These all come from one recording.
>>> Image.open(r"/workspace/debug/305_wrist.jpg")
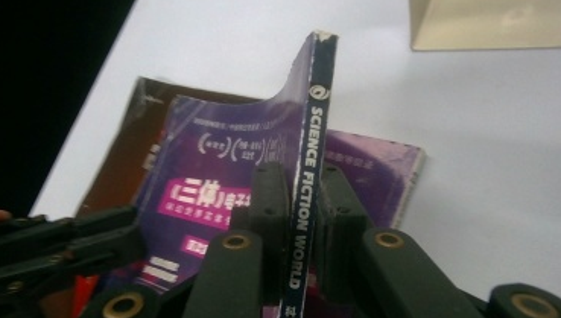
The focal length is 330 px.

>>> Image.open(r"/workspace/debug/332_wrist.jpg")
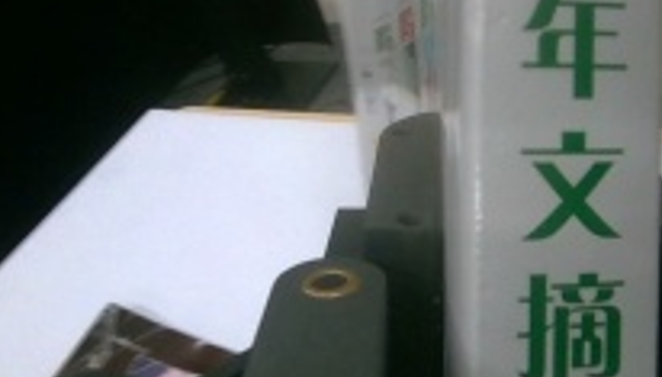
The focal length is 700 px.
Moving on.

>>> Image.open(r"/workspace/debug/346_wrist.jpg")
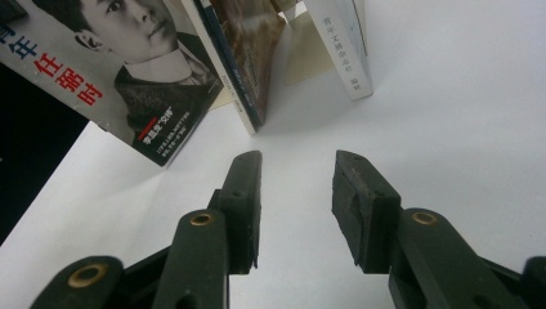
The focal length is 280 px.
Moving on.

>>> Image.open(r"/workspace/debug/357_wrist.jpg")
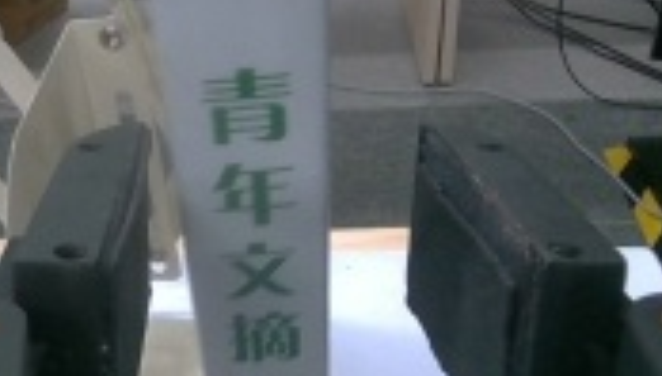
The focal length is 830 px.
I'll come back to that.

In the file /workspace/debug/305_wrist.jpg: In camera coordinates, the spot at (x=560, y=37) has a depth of 142 mm.
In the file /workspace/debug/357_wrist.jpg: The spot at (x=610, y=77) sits 1772 mm from the camera.
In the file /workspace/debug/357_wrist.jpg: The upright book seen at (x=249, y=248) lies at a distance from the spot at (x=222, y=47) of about 27 mm.
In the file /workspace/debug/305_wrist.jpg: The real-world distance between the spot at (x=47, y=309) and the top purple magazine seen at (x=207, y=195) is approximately 213 mm.
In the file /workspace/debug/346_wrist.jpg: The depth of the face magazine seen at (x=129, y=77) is 276 mm.
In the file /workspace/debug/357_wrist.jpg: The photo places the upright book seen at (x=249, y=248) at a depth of 95 mm.
